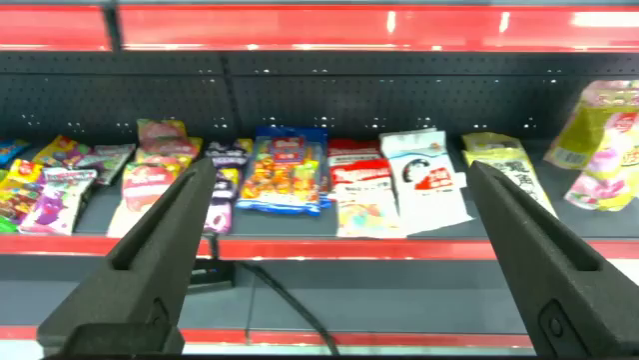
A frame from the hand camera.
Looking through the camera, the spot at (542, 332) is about 9 cm away.
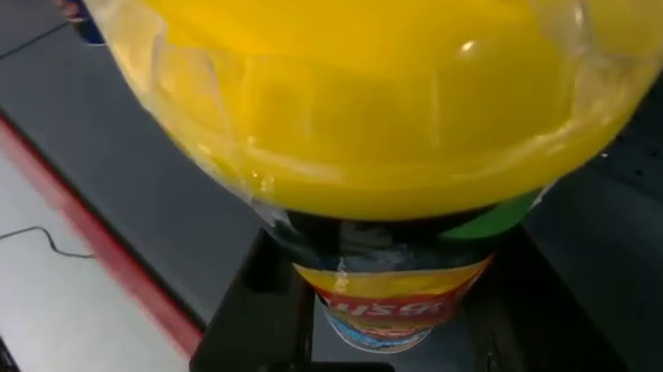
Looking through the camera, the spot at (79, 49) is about 50 cm away.
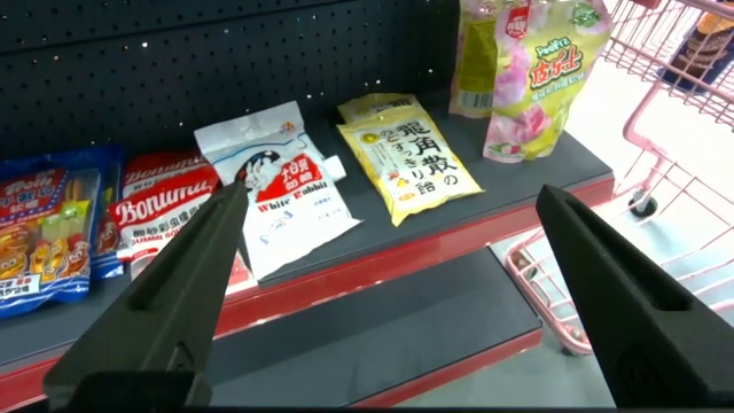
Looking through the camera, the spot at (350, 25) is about 53 cm away.
